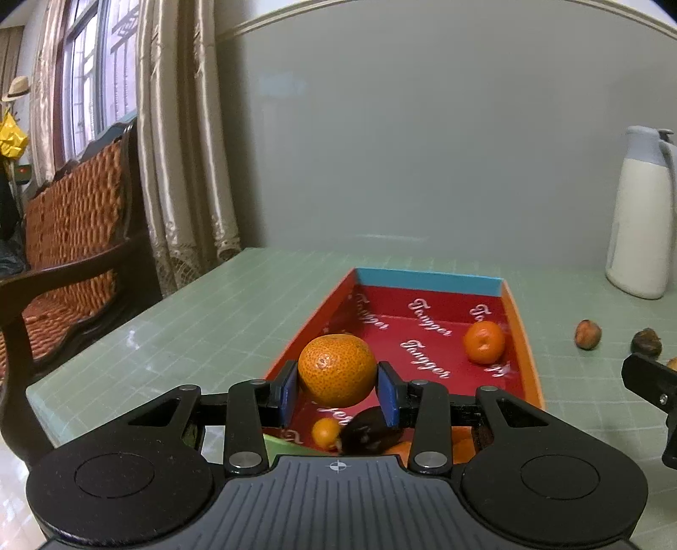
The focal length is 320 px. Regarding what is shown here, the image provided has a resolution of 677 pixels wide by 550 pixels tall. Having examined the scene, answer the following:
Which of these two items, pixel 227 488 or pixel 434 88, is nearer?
pixel 227 488

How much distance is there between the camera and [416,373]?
10.36 inches

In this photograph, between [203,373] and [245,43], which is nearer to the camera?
[203,373]

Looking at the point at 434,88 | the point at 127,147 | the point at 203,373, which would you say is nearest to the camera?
the point at 203,373

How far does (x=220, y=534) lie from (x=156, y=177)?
707mm

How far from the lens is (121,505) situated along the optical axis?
38 millimetres

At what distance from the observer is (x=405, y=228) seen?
577mm

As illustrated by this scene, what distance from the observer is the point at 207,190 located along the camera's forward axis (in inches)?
24.82

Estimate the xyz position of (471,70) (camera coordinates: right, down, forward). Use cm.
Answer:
(23.0, -38.3, 41.1)

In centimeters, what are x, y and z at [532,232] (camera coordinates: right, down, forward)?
(34.5, -10.7, 48.1)

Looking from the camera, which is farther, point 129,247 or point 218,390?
point 129,247

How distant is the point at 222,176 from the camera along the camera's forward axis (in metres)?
0.618

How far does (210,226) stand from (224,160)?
0.153 meters

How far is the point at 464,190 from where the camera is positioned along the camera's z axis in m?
0.506

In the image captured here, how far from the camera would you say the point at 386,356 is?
28.8 cm

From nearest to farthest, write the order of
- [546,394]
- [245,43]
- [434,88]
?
[546,394] → [434,88] → [245,43]

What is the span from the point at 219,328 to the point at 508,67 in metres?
0.611

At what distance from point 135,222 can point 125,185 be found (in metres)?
0.105

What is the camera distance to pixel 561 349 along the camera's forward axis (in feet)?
0.870

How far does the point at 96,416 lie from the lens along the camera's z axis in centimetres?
21.0

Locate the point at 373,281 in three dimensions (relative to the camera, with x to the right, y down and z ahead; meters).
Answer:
(0.039, -0.012, 0.345)

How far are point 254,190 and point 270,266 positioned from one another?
233 millimetres

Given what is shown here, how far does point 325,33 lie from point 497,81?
1.124 ft
